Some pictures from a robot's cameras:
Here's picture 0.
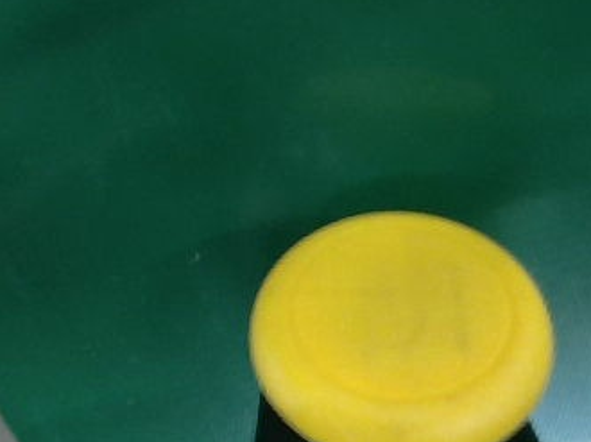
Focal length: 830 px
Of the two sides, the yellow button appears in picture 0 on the right.
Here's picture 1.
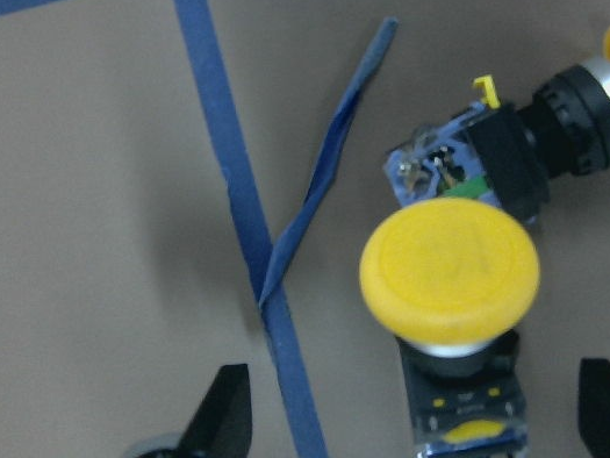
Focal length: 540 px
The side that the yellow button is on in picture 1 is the right.
